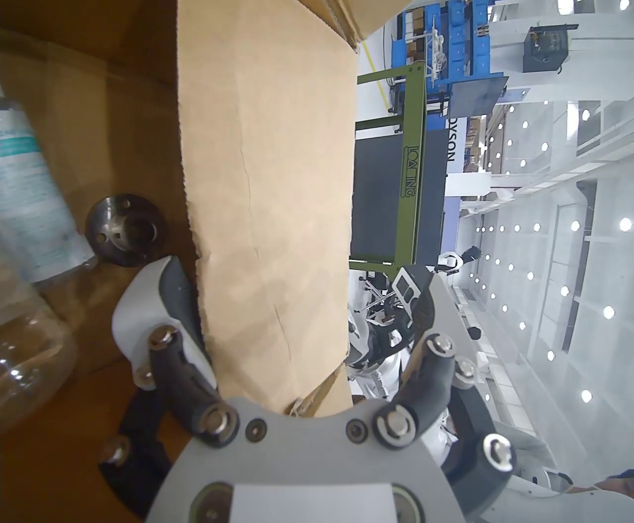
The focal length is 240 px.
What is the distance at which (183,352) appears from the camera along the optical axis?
7.3 cm

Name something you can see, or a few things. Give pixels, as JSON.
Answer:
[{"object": "round metal flange", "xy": [124, 231]}, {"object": "clear bottle", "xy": [25, 197]}]

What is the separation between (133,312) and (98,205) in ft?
0.414

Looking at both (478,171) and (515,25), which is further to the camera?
(478,171)

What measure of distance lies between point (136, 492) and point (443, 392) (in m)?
0.088

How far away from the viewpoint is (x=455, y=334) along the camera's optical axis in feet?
0.287

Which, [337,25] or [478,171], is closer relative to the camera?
[337,25]

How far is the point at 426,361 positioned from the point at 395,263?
0.757m

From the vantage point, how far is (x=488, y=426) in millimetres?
66

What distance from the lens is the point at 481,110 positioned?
3847 mm

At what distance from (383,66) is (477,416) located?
4730 millimetres

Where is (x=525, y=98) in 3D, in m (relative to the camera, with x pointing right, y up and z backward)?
(3.875, 2.971, -3.848)

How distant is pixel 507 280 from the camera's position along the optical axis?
587.7 centimetres

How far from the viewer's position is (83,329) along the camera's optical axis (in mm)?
158

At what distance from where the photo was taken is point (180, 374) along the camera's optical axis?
0.219 ft

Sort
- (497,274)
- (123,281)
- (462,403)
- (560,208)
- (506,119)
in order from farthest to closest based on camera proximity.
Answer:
(497,274), (506,119), (560,208), (123,281), (462,403)

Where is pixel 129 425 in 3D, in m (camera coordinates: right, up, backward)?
(-0.056, -0.050, -0.069)

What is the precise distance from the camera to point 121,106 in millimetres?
163
